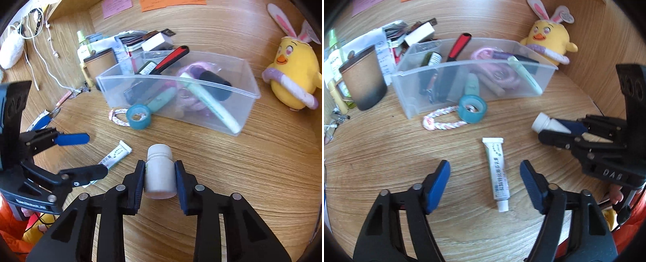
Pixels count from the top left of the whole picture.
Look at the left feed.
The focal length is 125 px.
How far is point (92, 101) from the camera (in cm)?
29.9
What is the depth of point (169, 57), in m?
0.220
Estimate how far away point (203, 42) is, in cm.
27.5
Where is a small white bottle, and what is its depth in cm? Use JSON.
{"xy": [160, 171], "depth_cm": 10.1}
